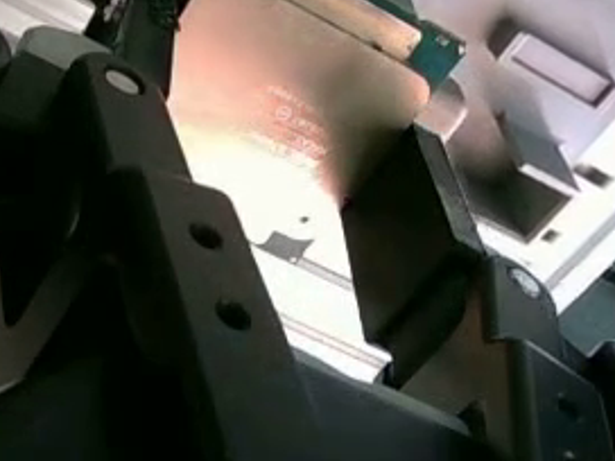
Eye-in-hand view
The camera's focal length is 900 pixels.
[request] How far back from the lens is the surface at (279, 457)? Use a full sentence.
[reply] The camera sees the surface at (279, 457) at a depth of 7.1 centimeters.
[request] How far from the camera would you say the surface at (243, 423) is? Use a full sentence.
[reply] The distance from the camera to the surface at (243, 423) is 7.2 centimeters.
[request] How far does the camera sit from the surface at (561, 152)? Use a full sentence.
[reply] Seen from the camera, the surface at (561, 152) lies at a depth of 43.4 centimeters.
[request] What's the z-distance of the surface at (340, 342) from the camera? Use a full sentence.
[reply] The estimated depth of the surface at (340, 342) from the camera is 51.7 centimeters.
